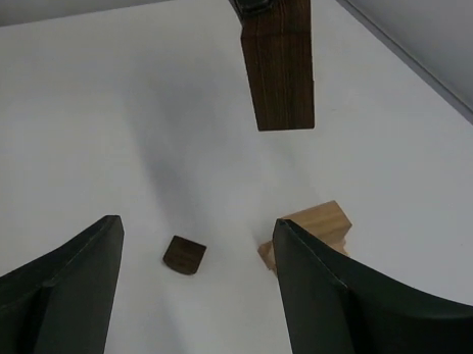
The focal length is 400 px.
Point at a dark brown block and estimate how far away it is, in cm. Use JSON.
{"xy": [275, 38], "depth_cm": 17.3}
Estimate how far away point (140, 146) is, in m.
0.495
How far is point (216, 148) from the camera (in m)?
0.501
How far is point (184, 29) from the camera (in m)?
0.661
